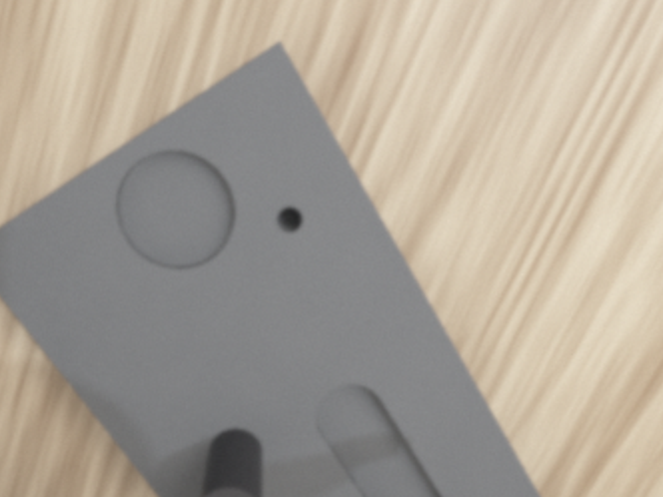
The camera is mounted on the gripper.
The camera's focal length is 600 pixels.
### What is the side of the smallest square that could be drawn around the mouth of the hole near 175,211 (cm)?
3.1 cm

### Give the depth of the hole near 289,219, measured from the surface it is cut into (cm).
1.0 cm

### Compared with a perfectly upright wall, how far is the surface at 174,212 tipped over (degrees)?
90°

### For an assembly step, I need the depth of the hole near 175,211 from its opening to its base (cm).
0.4 cm

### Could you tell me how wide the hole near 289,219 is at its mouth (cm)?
0.7 cm

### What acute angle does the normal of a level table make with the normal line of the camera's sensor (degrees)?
13°

